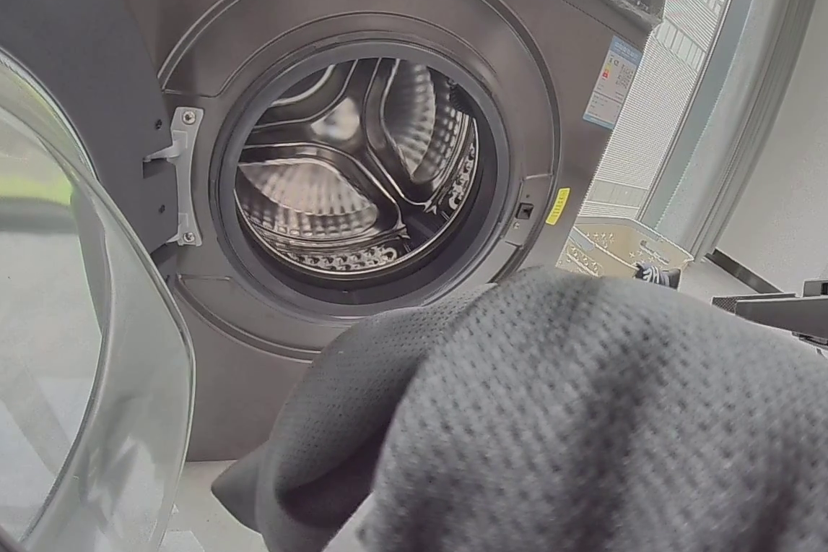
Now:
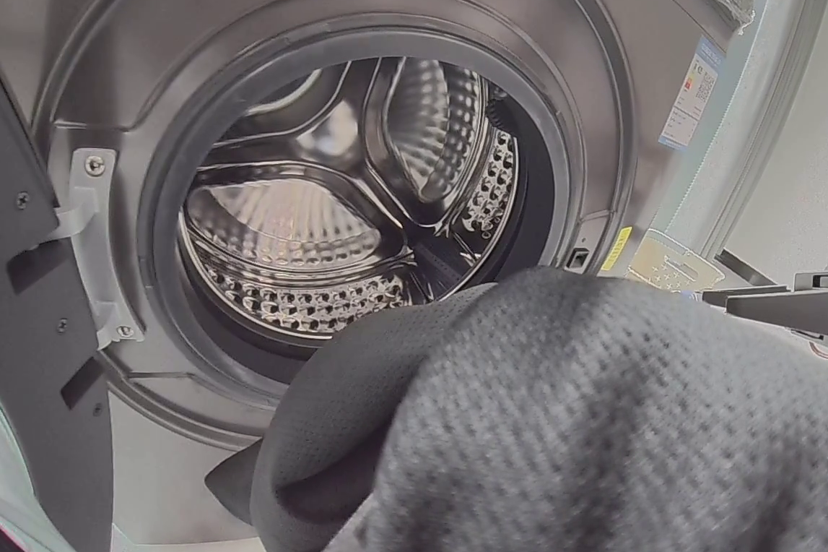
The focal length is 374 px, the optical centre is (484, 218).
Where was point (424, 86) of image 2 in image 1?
[418, 87]
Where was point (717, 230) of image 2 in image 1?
[708, 227]
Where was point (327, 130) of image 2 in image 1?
[334, 120]
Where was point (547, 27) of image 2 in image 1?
[481, 38]
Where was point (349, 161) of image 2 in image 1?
[353, 146]
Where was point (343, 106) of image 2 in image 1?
[348, 101]
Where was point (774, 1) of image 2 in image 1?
[757, 5]
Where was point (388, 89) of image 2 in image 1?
[383, 88]
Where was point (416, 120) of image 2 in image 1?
[411, 116]
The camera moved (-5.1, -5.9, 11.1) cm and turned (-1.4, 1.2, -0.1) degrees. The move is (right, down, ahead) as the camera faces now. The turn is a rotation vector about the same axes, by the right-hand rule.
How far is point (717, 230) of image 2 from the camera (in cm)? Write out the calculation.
In image 1: (708, 227)
Lens distortion: too large to triangulate
Estimated depth: about 185.5 cm
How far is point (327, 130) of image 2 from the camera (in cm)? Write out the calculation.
In image 1: (334, 120)
Lens distortion: too large to triangulate
Estimated depth: about 45.3 cm
